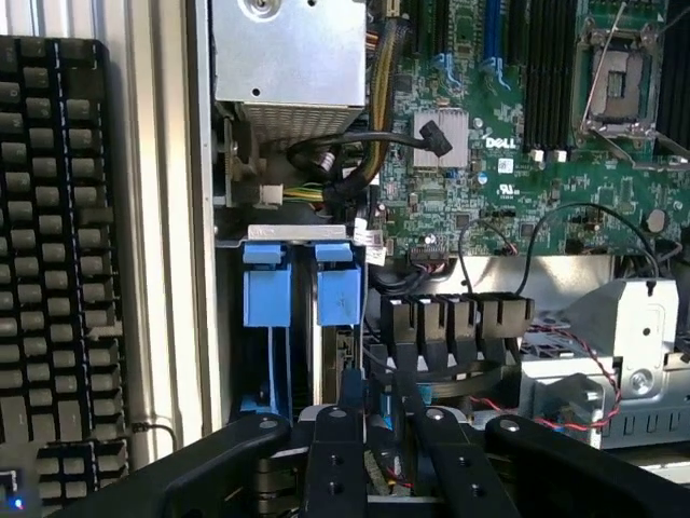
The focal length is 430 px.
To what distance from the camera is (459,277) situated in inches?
14.41

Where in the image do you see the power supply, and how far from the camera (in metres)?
(289, 49), 0.173 metres

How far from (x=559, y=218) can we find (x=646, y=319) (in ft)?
0.35

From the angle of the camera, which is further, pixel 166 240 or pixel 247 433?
pixel 166 240

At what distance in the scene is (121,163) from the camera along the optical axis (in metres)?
0.32

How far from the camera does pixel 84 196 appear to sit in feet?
0.94

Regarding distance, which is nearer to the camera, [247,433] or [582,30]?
[247,433]

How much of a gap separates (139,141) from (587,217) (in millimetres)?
368

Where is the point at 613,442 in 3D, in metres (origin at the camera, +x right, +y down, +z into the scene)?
(0.194, 0.129, 0.303)

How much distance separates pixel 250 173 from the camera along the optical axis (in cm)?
23.7

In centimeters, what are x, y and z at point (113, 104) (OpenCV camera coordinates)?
(-17.2, -11.9, 31.3)

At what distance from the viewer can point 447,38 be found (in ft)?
1.06

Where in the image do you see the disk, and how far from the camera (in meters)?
(337, 294), 0.199 meters

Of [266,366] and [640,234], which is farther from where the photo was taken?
[640,234]

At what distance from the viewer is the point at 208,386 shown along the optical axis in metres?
0.18

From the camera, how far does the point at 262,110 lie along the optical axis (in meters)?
0.19

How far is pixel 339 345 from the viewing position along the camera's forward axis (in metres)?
0.21

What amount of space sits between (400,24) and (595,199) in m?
0.24

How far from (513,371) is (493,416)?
33 millimetres
